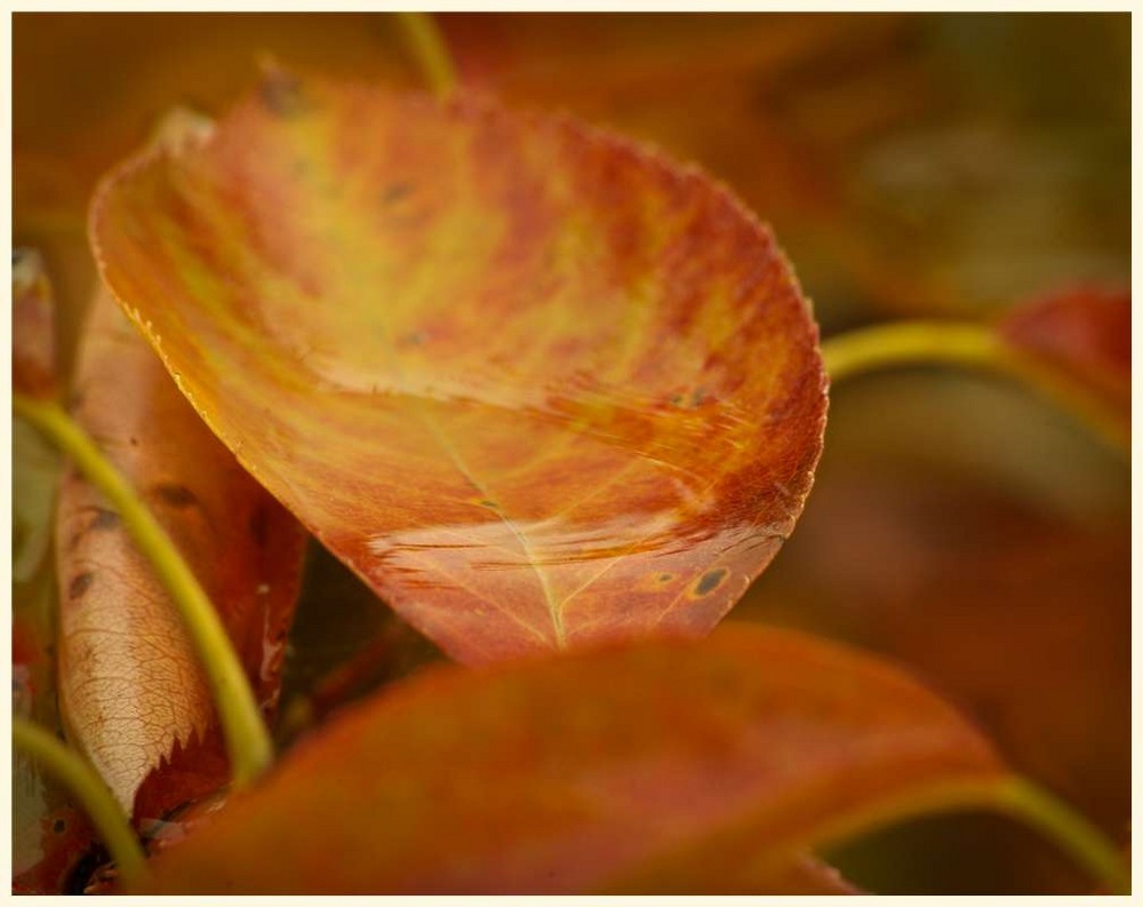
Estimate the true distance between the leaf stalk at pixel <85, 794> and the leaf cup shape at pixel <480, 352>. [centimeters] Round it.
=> Roughly 4 cm
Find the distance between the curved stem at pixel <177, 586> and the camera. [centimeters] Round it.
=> Roughly 13 cm
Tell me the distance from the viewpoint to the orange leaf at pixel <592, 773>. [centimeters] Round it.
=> Roughly 11 cm
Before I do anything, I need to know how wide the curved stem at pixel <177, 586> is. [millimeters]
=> Roughly 2 mm
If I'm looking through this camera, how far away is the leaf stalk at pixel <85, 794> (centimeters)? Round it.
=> Roughly 13 cm
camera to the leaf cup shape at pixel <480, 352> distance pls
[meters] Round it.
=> Roughly 0.14 m
